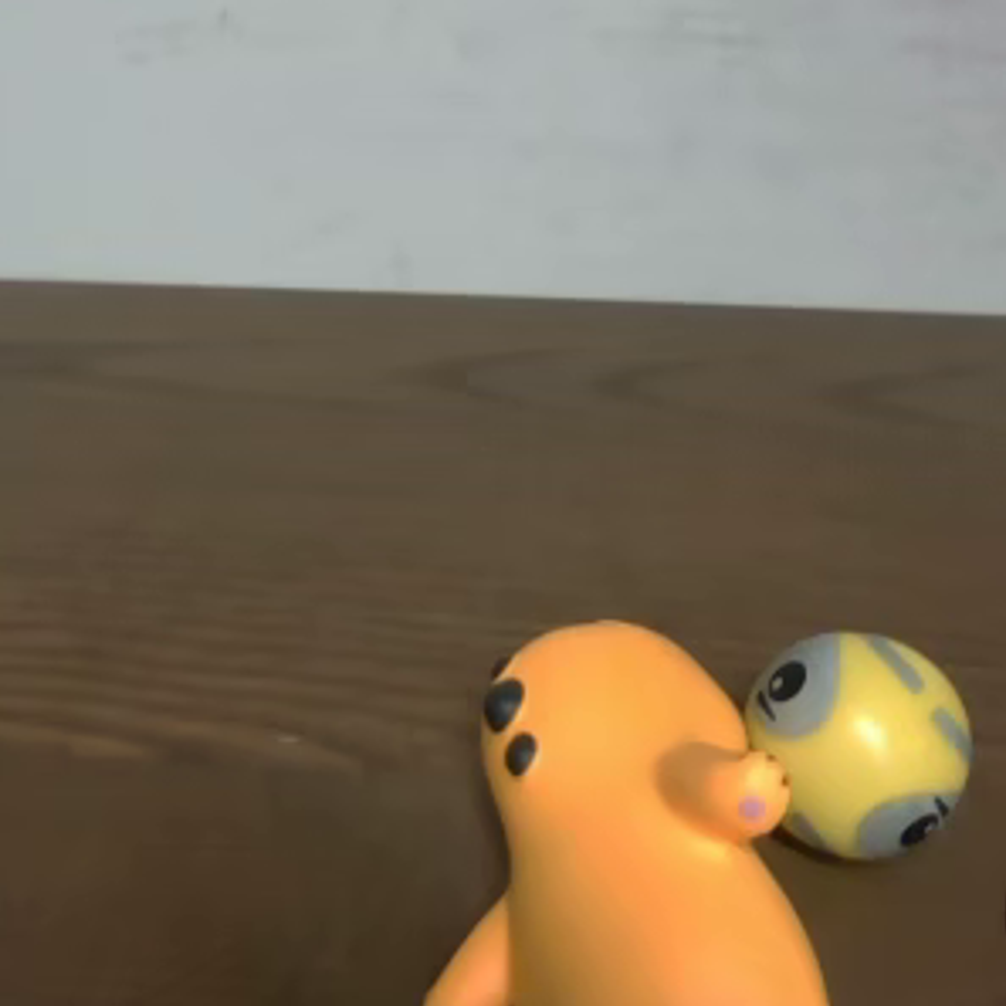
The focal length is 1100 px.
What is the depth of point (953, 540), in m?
0.426
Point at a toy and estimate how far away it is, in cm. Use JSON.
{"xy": [855, 706], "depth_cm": 28.1}
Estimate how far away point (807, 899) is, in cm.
28.7
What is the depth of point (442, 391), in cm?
51.6
